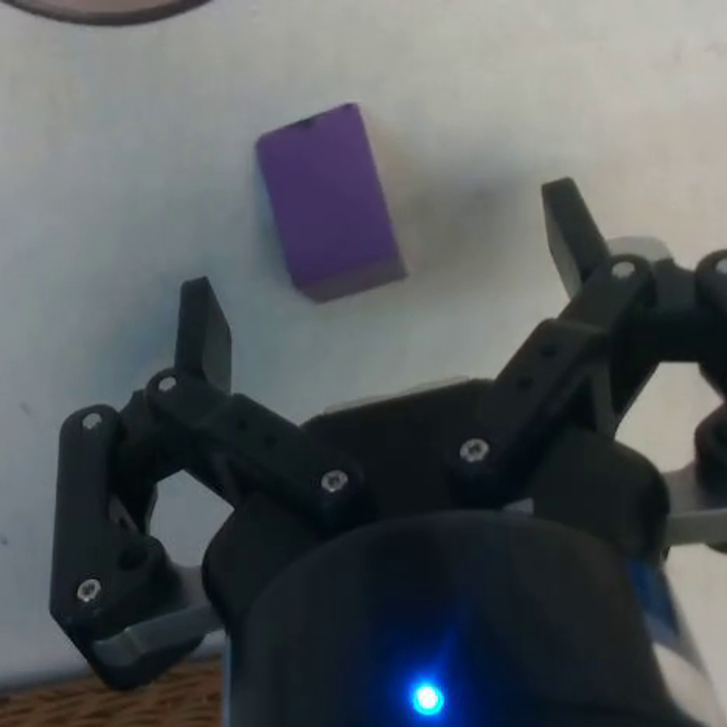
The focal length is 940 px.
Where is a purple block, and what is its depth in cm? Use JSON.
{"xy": [317, 162], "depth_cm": 24.4}
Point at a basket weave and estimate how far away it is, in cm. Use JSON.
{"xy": [176, 710], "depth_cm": 38.1}
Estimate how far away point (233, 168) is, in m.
0.257
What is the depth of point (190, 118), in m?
0.248
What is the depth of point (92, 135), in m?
0.251
